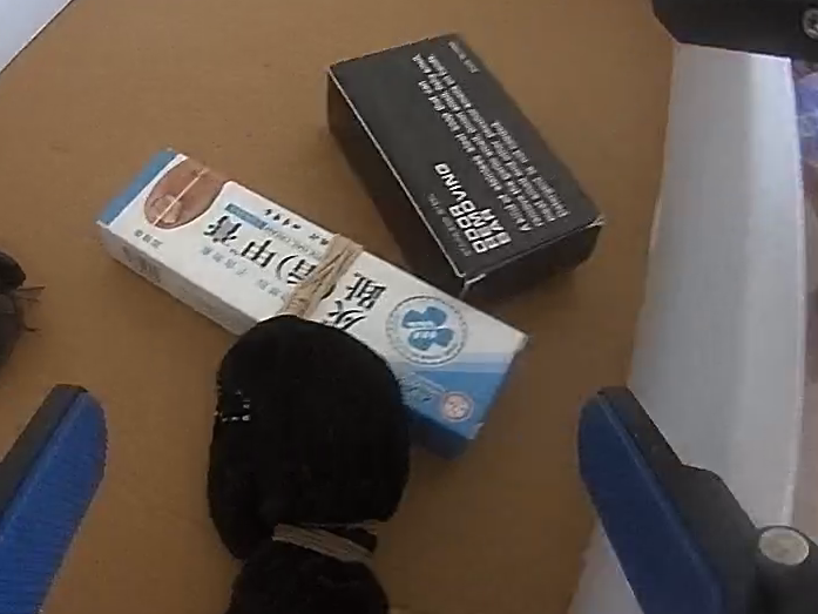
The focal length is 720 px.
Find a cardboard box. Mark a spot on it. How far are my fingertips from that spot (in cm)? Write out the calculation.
Where the fingertips would meet: pixel (331, 394), depth ≈ 13.1 cm
Cardboard box: pixel (486, 214), depth ≈ 22.4 cm
Forward = object depth - fingertip depth = 22.4 - 13.1 = 9.3 cm
Right of the fingertips ≈ 4.9 cm
Down from the fingertips ≈ -3.2 cm
Total distance = √(forward² + right² + down²) = √(9.3² + 4.9² + (-3.2)²) = 11.0 cm
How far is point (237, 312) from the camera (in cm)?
21.5
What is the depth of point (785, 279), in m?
0.135
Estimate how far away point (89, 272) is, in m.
0.243
